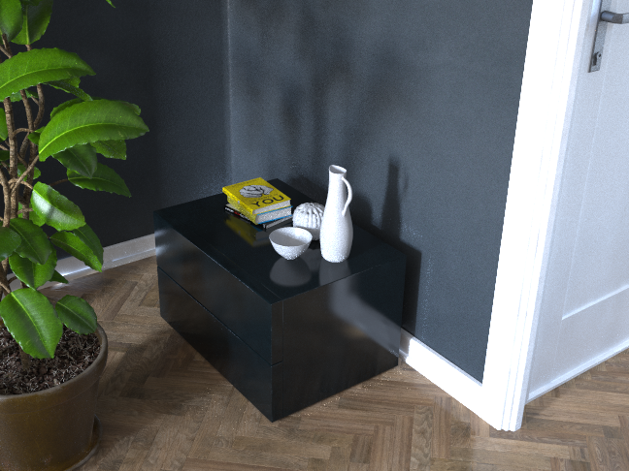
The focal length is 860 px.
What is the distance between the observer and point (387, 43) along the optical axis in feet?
7.73

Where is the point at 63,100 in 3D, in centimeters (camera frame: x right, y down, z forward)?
(-80, -43, 277)

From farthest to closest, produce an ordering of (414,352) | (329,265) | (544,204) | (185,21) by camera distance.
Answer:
(185,21) → (414,352) → (329,265) → (544,204)

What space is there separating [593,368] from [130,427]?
1376 millimetres

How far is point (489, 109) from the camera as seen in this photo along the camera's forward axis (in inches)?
83.1

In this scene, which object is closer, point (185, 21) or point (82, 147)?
point (82, 147)

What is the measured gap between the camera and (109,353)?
264cm

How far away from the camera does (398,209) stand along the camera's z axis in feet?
8.23

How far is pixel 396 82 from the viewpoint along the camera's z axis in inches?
93.3

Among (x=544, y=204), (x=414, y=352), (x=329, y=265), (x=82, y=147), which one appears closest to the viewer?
(x=82, y=147)

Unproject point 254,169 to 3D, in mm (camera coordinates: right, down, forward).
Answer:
(-216, -242, 3133)

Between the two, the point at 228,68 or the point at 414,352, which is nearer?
the point at 414,352

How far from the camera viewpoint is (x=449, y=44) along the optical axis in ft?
7.10

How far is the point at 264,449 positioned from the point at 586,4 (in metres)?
1.35

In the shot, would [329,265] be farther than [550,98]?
Yes

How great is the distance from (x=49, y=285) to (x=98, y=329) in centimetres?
85

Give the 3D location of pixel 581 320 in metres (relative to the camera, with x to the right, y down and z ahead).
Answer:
(0.78, 0.25, 2.49)

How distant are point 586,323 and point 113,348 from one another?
1.43 metres

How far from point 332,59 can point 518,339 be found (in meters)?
1.00

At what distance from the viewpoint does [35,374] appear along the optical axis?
6.81ft

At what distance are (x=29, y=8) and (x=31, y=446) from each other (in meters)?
1.03

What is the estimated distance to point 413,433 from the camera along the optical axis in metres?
2.33

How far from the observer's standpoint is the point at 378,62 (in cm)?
241
